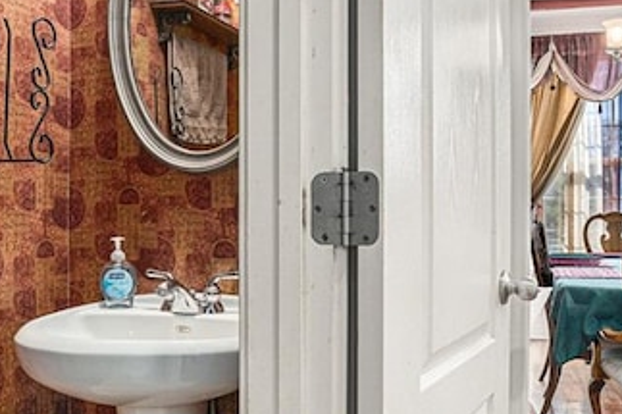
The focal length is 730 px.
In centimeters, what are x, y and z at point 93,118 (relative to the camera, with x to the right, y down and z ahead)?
(-54, -22, 187)

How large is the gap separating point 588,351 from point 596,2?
11.3 feet

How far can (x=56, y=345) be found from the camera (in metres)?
1.32

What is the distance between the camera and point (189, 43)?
6.02 ft

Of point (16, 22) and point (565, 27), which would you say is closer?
point (16, 22)

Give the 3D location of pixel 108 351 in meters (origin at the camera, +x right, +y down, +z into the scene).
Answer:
(-0.34, 0.25, 1.29)

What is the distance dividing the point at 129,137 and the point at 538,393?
2713 millimetres

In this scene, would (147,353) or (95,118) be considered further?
(95,118)

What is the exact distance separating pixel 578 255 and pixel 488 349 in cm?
325

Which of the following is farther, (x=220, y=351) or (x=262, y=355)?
(x=220, y=351)

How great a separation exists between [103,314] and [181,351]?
1.40ft

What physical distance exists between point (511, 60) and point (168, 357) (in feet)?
2.89

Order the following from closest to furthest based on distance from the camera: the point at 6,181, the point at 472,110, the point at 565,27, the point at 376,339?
the point at 376,339
the point at 472,110
the point at 6,181
the point at 565,27

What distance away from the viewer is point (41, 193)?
1.82 meters

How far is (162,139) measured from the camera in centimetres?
177

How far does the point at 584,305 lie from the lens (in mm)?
2788

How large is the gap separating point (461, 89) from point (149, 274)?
36.1 inches

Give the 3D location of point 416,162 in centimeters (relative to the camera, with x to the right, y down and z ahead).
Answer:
(14, -6, 92)

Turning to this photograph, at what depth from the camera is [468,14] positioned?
1.15m

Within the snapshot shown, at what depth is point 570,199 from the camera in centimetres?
577

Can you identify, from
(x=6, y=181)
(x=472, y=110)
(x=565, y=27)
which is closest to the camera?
(x=472, y=110)

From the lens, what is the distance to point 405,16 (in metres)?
0.89

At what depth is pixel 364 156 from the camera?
0.84 metres
